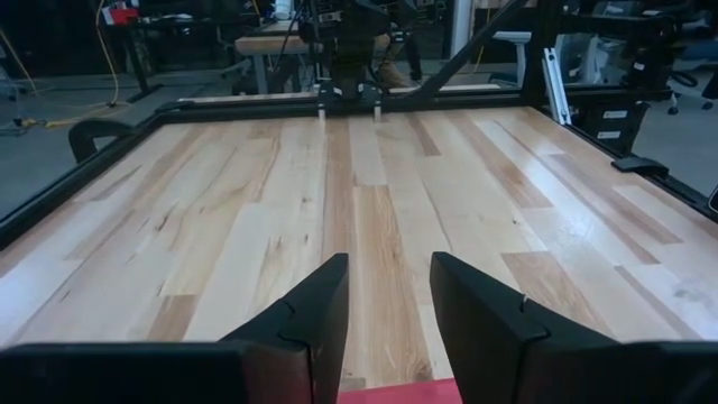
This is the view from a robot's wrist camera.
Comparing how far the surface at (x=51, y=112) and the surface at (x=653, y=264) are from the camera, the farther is the surface at (x=51, y=112).
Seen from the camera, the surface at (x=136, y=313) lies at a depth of 29.5 cm.
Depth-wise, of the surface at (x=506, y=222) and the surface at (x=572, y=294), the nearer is the surface at (x=572, y=294).
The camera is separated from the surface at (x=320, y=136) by 63.5 cm.
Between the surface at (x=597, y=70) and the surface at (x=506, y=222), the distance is 254.7 cm.
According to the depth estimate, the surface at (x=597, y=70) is 233.4 cm from the camera.
